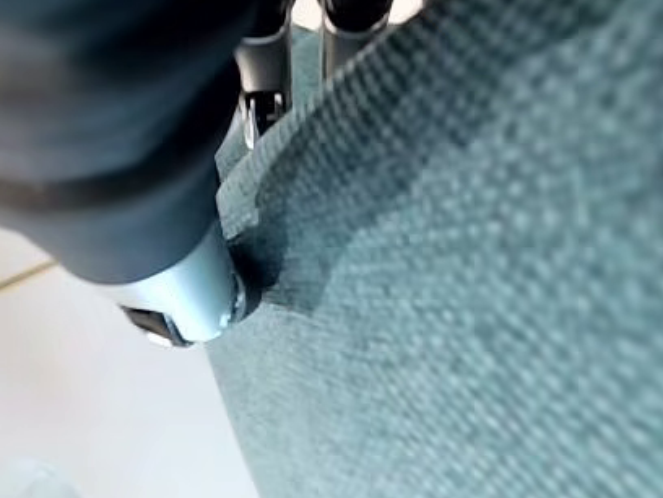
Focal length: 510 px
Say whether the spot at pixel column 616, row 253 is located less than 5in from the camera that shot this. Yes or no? yes
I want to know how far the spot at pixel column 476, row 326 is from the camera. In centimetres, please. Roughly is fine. I'd estimate 9cm.
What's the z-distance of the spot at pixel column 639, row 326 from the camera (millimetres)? Looks like 68mm.
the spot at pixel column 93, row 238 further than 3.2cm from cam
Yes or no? yes
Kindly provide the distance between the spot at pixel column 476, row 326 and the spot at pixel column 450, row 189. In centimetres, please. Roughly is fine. They're about 2cm apart.
